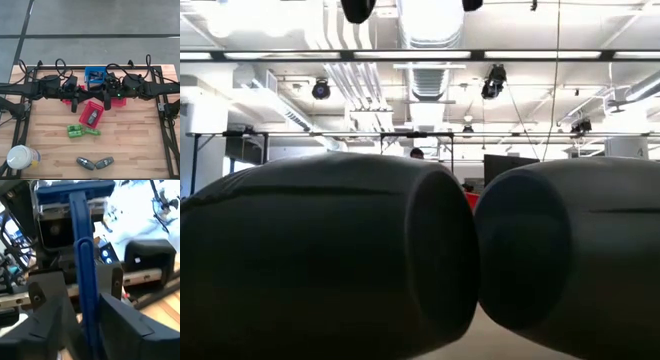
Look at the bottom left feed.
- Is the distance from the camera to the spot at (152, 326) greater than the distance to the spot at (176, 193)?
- no
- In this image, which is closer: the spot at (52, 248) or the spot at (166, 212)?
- the spot at (52, 248)
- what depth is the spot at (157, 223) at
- 3.159 m
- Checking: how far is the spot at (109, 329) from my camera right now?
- 0.089 m
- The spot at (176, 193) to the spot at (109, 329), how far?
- 3.527 m
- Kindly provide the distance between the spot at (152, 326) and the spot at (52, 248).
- 0.127 m
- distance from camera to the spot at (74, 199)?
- 0.101 m
